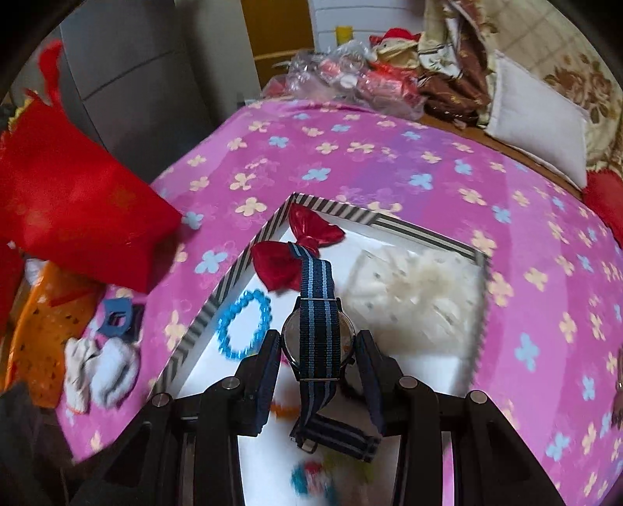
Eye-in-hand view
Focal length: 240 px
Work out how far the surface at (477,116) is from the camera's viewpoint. approx. 46 cm
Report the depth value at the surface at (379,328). approx. 18 cm
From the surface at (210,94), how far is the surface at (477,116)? approx. 137 cm
